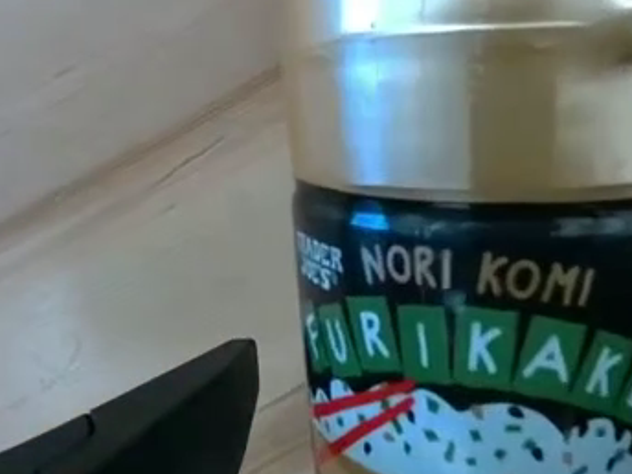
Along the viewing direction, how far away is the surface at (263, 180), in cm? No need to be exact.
11 cm
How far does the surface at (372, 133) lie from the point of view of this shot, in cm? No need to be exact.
6 cm
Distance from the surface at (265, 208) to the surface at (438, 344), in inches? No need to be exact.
2 in
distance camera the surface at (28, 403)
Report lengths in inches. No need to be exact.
5 in
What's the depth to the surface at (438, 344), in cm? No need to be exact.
6 cm
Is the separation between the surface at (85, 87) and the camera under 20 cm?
yes
